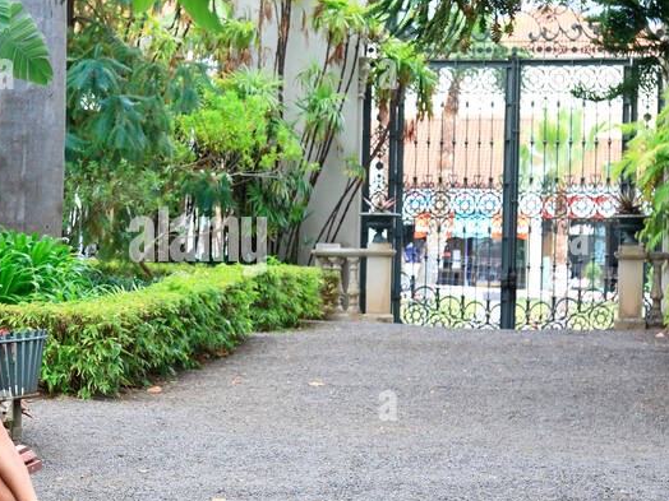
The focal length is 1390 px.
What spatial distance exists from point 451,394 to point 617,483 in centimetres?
386

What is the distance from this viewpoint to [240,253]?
21.2m

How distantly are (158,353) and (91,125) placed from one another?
4763mm

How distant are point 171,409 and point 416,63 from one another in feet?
35.1

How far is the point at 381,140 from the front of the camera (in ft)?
69.0

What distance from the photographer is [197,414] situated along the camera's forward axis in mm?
10279

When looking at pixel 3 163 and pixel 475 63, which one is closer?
pixel 3 163

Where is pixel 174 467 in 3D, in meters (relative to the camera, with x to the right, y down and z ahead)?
(-0.95, 1.29, 8.20)

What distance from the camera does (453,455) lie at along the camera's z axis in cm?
892

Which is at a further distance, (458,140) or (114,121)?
(458,140)

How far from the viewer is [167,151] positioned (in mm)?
16999

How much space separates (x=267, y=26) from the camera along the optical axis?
846 inches

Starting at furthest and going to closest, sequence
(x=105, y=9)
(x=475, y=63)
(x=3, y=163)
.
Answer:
1. (x=475, y=63)
2. (x=105, y=9)
3. (x=3, y=163)

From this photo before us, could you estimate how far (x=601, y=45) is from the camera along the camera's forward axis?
14.0 meters

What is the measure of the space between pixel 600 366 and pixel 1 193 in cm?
608

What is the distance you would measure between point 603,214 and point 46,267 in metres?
10.2

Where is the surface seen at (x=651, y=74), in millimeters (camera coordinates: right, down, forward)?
(3688, -2055, 16857)

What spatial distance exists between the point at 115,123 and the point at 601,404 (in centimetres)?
658

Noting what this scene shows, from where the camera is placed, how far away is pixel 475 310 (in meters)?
20.6

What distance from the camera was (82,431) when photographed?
922 cm

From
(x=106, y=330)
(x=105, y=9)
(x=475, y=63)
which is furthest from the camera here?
(x=475, y=63)

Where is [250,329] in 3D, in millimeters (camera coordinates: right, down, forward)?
(-933, 881, 15461)

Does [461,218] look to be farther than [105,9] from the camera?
Yes
